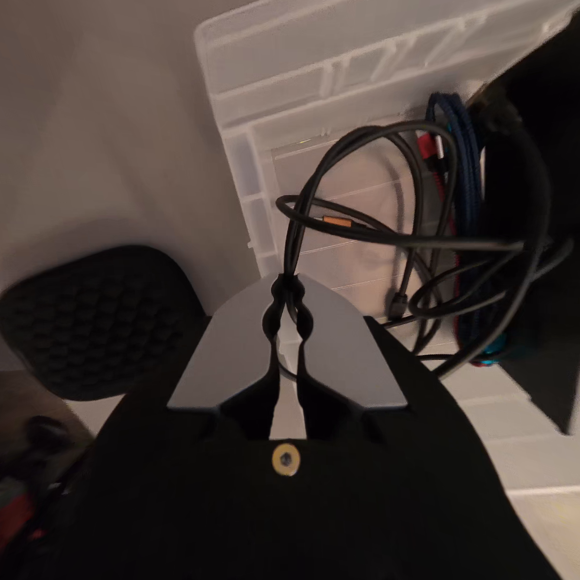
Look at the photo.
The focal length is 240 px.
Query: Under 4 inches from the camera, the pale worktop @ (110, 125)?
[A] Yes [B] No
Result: [B] No
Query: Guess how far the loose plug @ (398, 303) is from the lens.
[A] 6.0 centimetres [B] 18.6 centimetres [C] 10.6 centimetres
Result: [B] 18.6 centimetres
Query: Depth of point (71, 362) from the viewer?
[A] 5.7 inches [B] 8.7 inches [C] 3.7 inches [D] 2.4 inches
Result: [B] 8.7 inches
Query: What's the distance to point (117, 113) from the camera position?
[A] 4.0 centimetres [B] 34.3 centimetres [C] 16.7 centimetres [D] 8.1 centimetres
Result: [C] 16.7 centimetres
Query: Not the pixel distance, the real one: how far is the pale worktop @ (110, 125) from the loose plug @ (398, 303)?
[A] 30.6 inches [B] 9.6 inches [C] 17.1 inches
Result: [B] 9.6 inches
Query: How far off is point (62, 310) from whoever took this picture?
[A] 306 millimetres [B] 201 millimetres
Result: [B] 201 millimetres
